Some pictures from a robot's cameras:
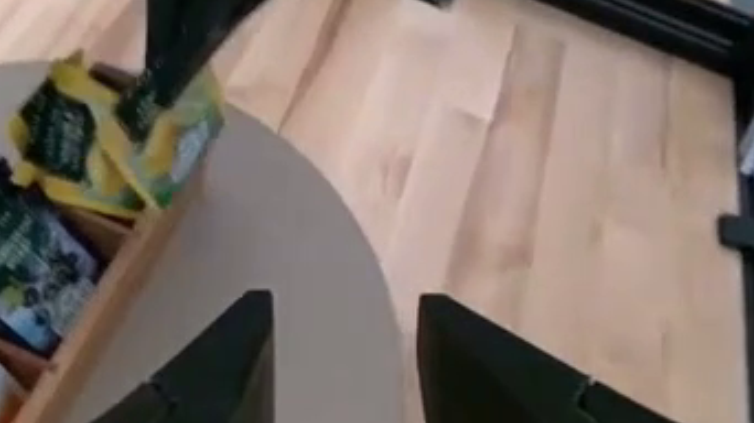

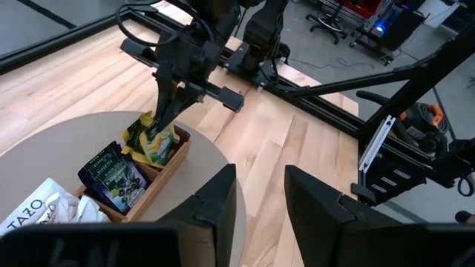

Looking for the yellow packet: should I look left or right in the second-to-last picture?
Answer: Left
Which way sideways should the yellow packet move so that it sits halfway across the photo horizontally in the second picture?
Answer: Right
